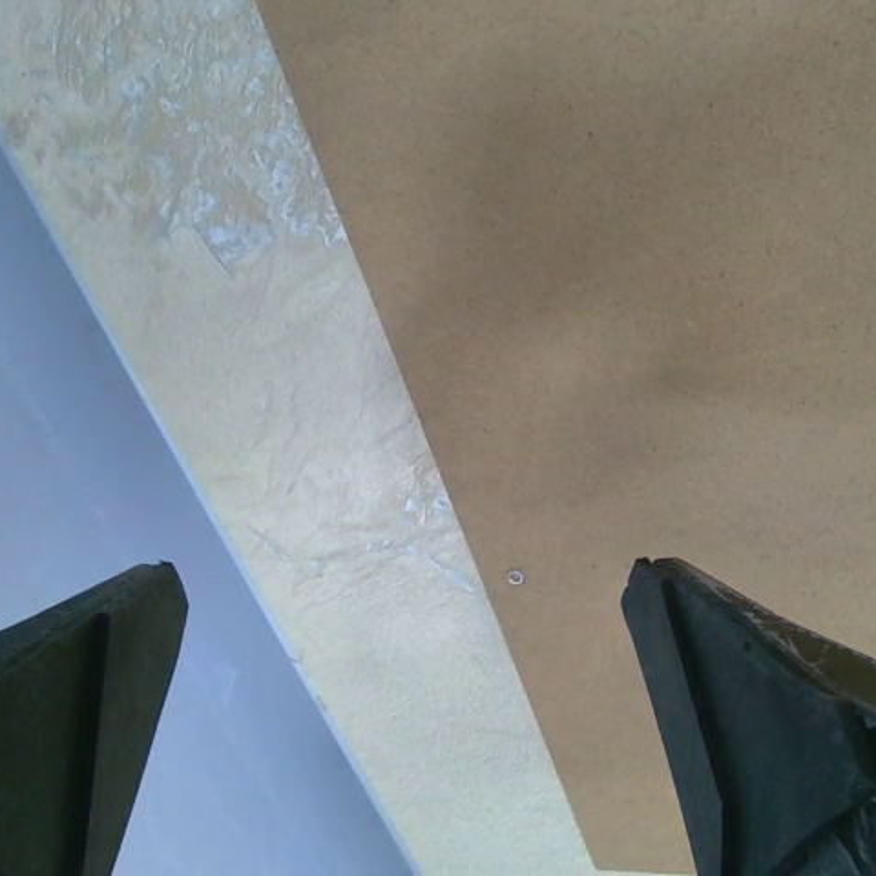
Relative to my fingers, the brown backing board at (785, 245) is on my right.
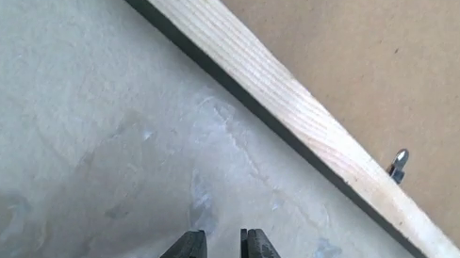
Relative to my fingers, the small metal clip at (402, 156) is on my right.
